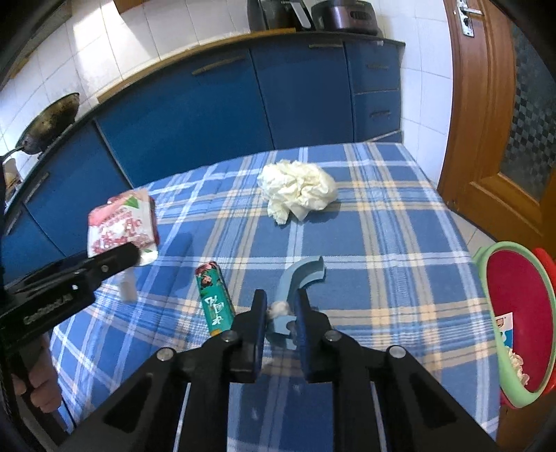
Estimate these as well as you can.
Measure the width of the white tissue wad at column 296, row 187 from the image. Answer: approximately 0.066 metres
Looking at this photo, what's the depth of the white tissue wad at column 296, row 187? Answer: approximately 0.186 metres
